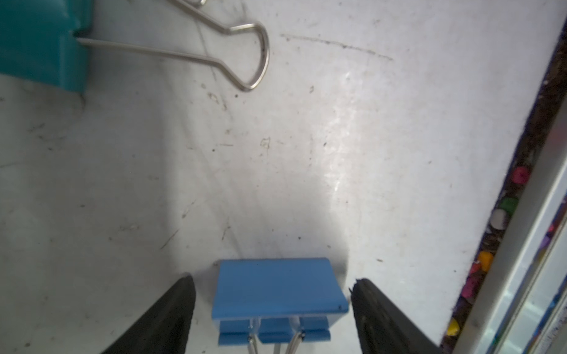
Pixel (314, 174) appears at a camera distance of 8.8 centimetres.
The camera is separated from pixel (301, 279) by 8.9 centimetres.
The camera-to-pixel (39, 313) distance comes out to 9.0 centimetres.
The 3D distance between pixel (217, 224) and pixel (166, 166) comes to 3.0 centimetres.
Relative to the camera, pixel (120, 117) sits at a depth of 7.2 centimetres.
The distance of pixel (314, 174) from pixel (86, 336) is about 12.9 centimetres.
